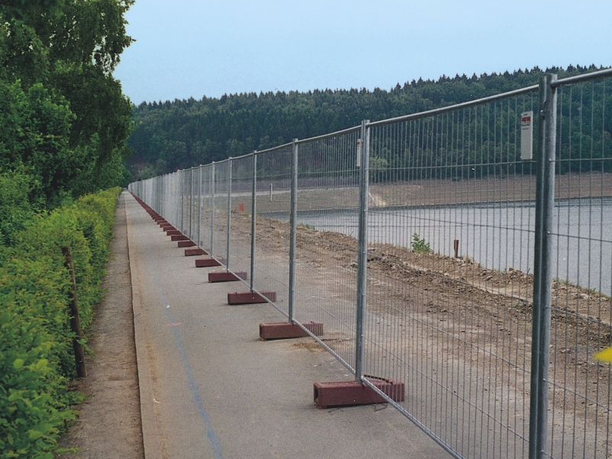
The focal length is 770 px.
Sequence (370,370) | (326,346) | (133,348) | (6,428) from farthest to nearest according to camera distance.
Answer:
(133,348), (326,346), (370,370), (6,428)

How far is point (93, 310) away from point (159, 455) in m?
6.33

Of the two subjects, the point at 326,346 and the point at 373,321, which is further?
the point at 326,346

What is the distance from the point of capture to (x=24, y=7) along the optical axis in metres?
7.20

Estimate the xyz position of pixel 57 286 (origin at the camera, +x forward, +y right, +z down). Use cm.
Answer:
(609, -198, 45)

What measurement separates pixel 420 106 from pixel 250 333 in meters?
25.1

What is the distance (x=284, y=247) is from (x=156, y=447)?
4571 millimetres

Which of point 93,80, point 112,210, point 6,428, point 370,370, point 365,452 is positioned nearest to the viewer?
point 6,428

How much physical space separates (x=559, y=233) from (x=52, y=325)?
380 cm

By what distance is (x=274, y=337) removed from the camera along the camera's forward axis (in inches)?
346

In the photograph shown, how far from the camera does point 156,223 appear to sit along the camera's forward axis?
121 ft

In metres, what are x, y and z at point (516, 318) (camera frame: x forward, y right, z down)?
(4.14, 1.13, 0.48)

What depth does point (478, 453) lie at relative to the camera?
4985 millimetres

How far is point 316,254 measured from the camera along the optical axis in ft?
25.5

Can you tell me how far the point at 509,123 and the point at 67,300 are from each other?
4.51 meters

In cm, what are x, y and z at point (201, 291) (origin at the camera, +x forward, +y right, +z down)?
(1309, -179, 106)

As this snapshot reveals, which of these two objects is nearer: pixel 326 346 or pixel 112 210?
pixel 326 346

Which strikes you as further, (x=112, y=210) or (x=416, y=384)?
(x=112, y=210)

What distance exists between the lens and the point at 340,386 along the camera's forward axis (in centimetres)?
617

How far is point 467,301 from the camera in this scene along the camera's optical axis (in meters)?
4.48

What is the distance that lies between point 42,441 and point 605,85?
276 cm

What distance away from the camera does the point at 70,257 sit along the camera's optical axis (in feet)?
24.5

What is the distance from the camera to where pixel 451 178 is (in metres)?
4.42
